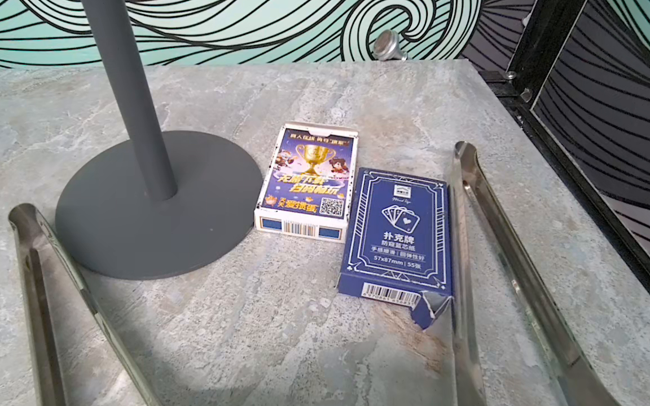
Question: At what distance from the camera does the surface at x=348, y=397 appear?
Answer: 17.6 cm

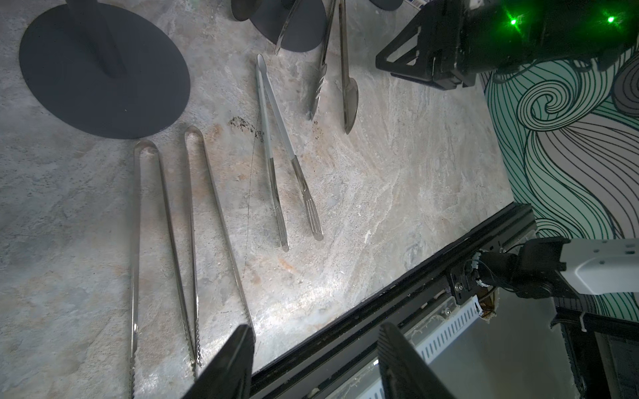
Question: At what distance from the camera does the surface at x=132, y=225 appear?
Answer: 23.5 cm

